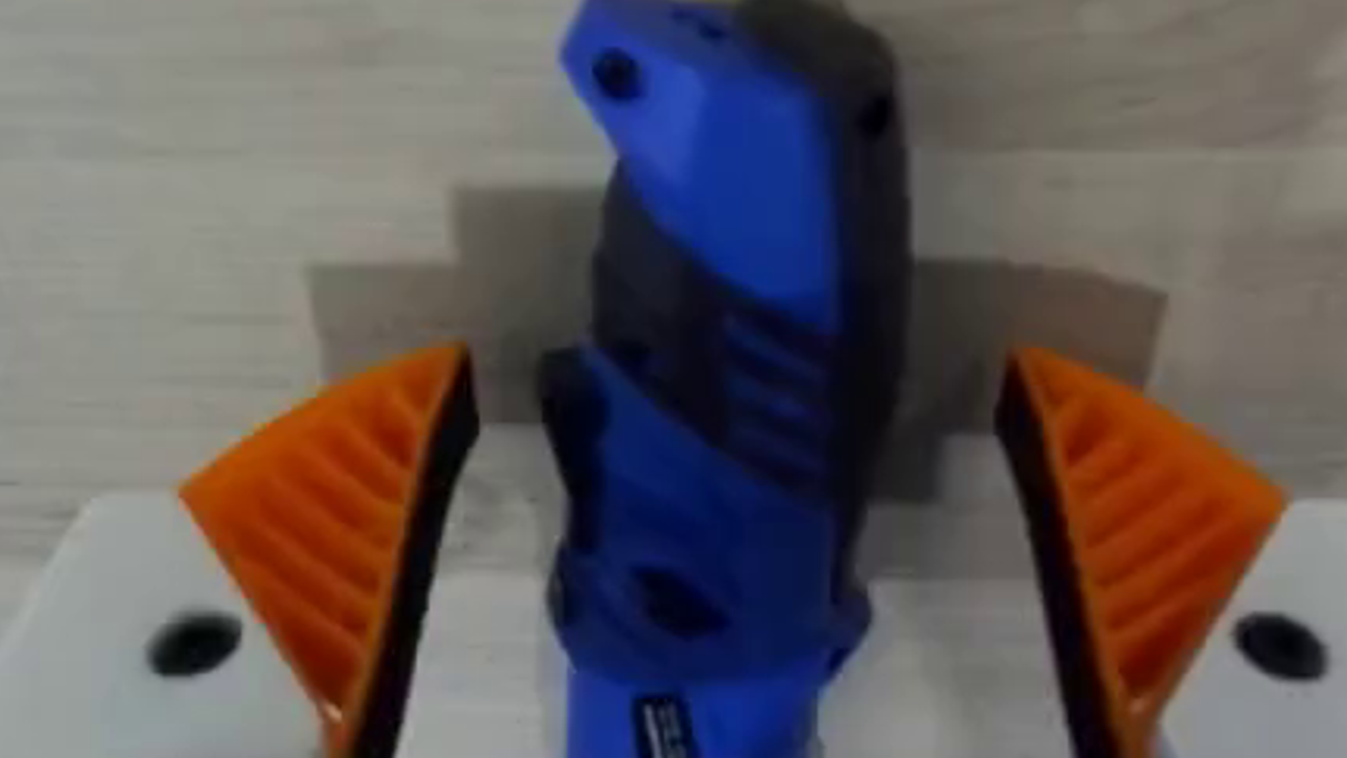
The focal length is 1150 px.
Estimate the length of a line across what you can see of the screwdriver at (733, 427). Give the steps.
Real span ≈ 5.9 cm
Edge pixels: (543, 416), (884, 436)
Apparent span = √((884 - 543)² + (436 - 416)²) = 342 px
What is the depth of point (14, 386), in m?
0.219
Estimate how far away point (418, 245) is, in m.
0.200
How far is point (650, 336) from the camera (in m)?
0.169
